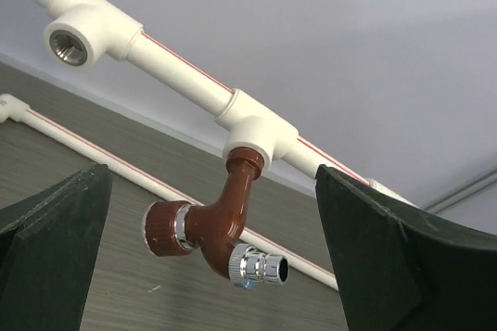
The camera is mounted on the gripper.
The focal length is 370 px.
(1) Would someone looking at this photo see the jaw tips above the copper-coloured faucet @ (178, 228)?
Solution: yes
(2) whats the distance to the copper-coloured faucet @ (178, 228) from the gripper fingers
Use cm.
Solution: 9.4
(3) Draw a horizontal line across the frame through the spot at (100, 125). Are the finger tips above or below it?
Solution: below
